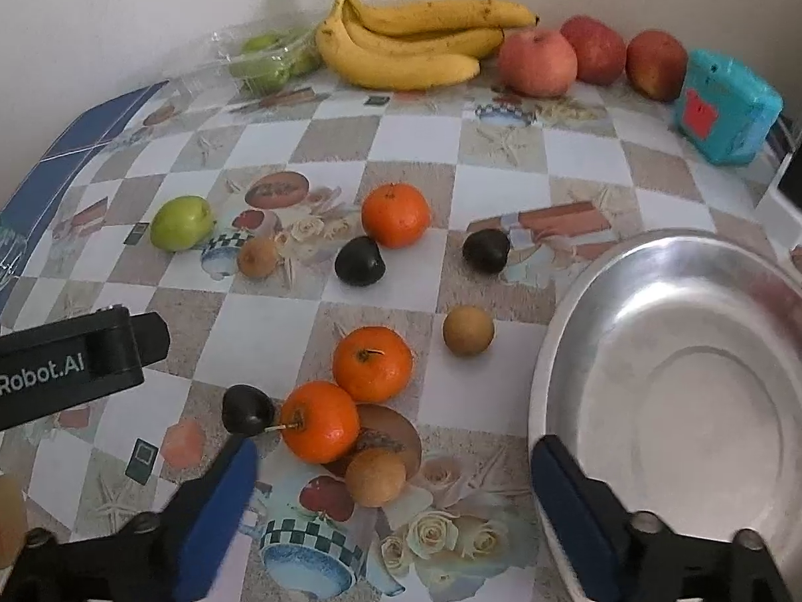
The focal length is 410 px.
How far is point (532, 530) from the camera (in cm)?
16.2
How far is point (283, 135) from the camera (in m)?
0.322
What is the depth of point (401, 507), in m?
0.175
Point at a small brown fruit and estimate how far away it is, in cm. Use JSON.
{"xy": [467, 325], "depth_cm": 19.2}
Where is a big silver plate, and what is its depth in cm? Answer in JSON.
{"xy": [692, 383], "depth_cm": 18.0}
